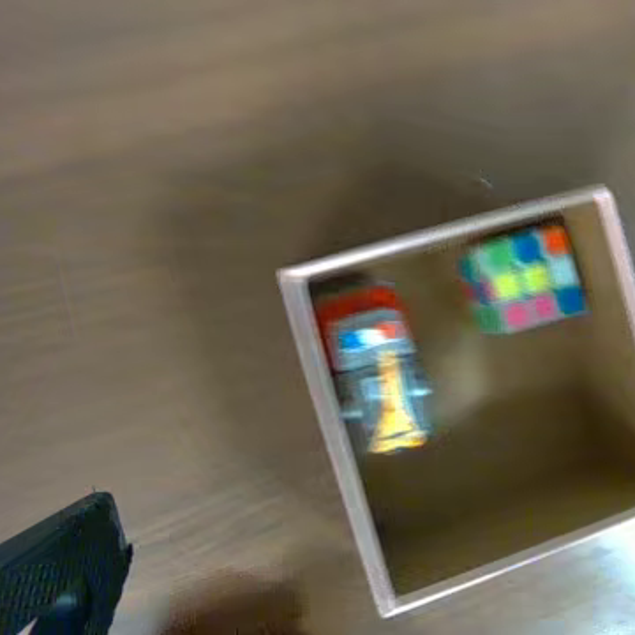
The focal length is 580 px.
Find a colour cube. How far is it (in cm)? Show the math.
Location: (519, 267)
Endpoints: (469, 295), (575, 264)
Span in the image = √((575 − 469)² + (295 − 264)²) = 110 px
True span ≈ 7.1 cm
Distance from the camera = focal length × true span / span in the image = 580 × 7.1 / 110 = 37.4 cm
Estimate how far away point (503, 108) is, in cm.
42.0
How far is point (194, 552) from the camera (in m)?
0.37
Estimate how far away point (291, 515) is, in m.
0.39
